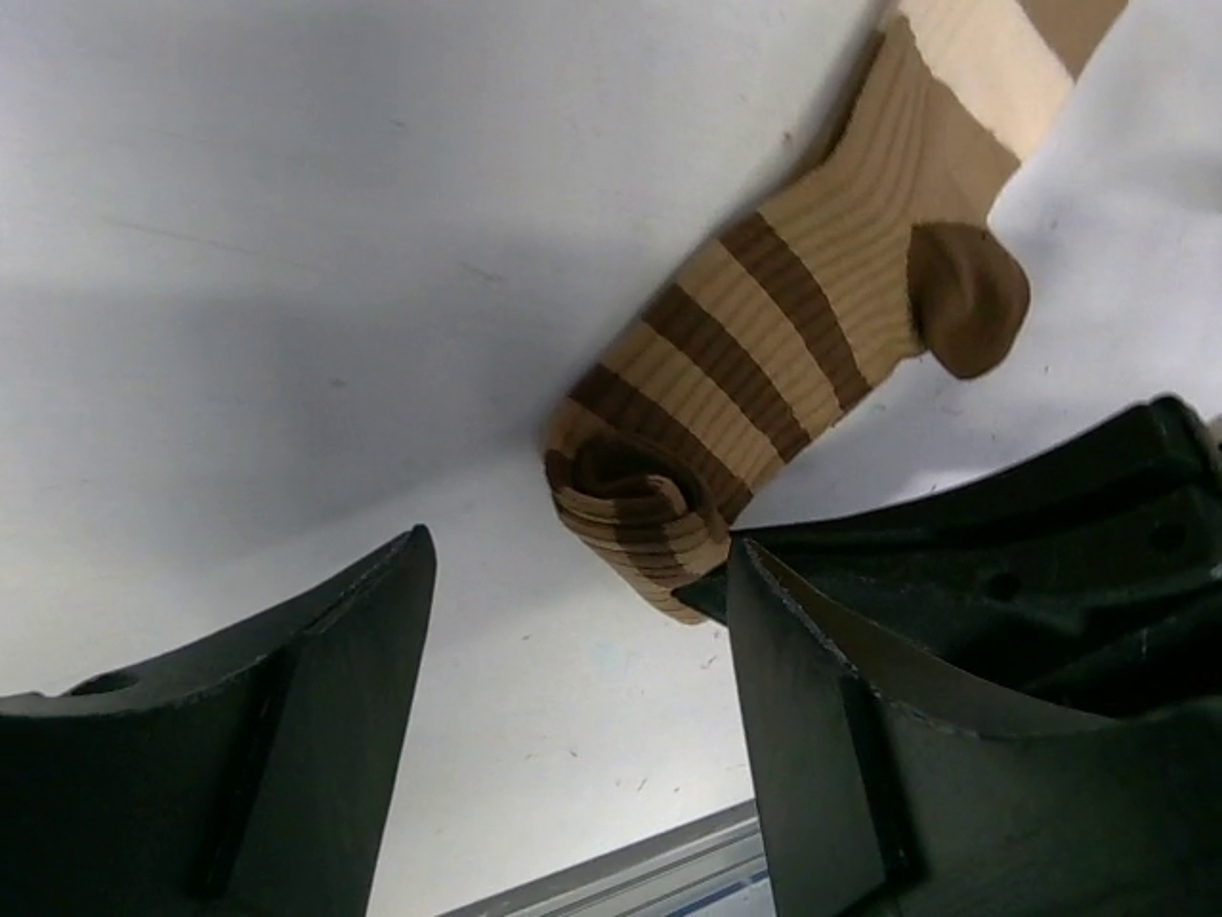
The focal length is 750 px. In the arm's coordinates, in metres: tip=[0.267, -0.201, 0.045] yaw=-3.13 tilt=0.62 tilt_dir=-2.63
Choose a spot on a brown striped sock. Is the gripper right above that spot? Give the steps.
Brown striped sock: at (871, 266)
Where the gripper would land: (500, 461)
Offset right in the image ≈ 0.101 m
Offset up in the image ≈ 0.033 m
Image right, in the arm's axes = (cos(yaw), sin(yaw)) = (cos(-3.13), sin(-3.13)) = (-1.000, -0.012)
Image up, in the arm's axes = (-sin(yaw), cos(yaw)) = (0.012, -1.000)
Move = offset right × image right + offset up × image up = 0.101 × (-1.000, -0.012) + 0.033 × (0.012, -1.000) = (-0.101, -0.034) m
Target = tip + move = (0.267, -0.201) + (-0.101, -0.034) = (0.166, -0.235) m
Distance to move = √((-0.101)² + (-0.034)²) = 0.107 m
Lined up (within 0.02 m)? 0.107 ≥ 0.02, so no
